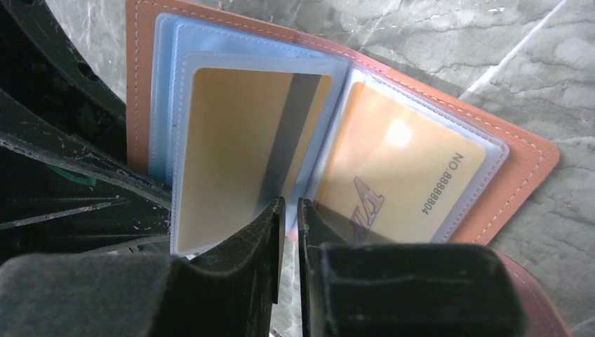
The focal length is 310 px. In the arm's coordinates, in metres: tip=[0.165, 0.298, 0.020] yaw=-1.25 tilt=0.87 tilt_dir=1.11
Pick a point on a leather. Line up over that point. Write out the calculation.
Leather: pixel (534, 156)
Spot straight below the gripper: (291, 205)
Offset right in the image ≈ 0.090 m
Offset up in the image ≈ 0.039 m
Image right, in the arm's axes = (cos(yaw), sin(yaw)) = (cos(-1.25), sin(-1.25)) = (0.315, -0.949)
Image up, in the arm's axes = (-sin(yaw), cos(yaw)) = (0.949, 0.315)
Move = offset right * image right + offset up * image up = 0.090 * (0.315, -0.949) + 0.039 * (0.949, 0.315) = (0.065, -0.073) m
Goal = tip + move = (0.165, 0.298) + (0.065, -0.073) = (0.230, 0.225) m
Distance to move = sqrt(0.065^2 + (-0.073)^2) = 0.098 m
Already lined up (within 0.02 m)? 0.098 >= 0.02, so no
